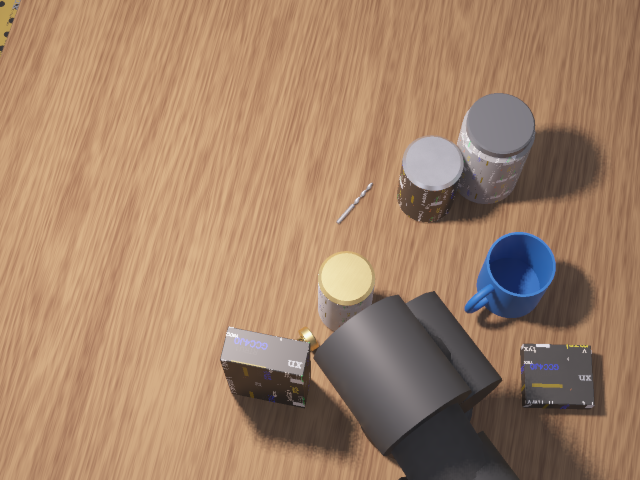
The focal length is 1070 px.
The distance between the lens and the jar at (494, 147) is 1.3 meters.
From where the picture was taken, the box at (267, 367) is about 1.1 meters away.
The vector from the jar at (494, 147) to the box at (267, 367) has a length of 0.4 meters.
The distance between the camera and the spot at (469, 312) comes out to 1.3 meters.
Of the spot at (235, 373) and the spot at (552, 162), the more remote from the camera is the spot at (552, 162).
The depth offset of the spot at (549, 9) relative to the spot at (361, 305) is 0.3 meters.
The picture puts the spot at (477, 90) at a depth of 1.5 meters.
